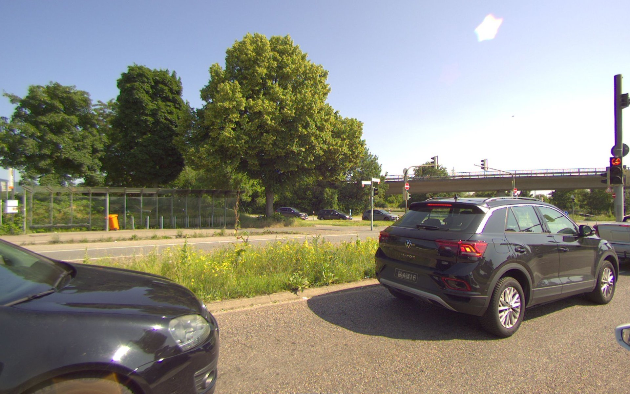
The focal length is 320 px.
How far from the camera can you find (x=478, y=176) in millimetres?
57038

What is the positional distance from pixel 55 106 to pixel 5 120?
3595mm

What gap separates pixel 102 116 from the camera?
32.1m

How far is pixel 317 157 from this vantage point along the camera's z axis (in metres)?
25.0

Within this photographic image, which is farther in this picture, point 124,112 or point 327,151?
point 124,112

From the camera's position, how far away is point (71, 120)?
24.3 m

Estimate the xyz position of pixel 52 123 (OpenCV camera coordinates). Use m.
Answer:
(-19.46, -5.31, 23.68)

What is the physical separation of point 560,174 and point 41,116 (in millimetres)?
68949

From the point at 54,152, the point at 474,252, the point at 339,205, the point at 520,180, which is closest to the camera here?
the point at 474,252

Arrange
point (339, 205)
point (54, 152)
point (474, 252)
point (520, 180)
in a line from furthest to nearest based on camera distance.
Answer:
point (520, 180) > point (339, 205) > point (54, 152) > point (474, 252)

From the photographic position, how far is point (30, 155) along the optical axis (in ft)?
75.3

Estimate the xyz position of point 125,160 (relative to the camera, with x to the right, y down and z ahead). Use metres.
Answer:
(-15.69, -3.03, 26.46)

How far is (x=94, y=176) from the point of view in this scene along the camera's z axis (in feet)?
82.1

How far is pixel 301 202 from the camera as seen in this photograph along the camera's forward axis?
54845 mm

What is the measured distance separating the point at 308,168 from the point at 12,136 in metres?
20.2

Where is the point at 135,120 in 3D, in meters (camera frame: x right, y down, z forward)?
(-15.98, -6.68, 28.37)

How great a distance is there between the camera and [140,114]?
25.6 metres

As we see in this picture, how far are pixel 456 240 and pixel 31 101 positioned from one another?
99.9ft

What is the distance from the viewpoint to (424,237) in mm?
3841

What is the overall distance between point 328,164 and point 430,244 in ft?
82.9

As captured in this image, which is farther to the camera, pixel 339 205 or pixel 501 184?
pixel 501 184

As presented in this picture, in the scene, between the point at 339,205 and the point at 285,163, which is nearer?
the point at 285,163

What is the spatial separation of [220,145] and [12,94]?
1484 cm
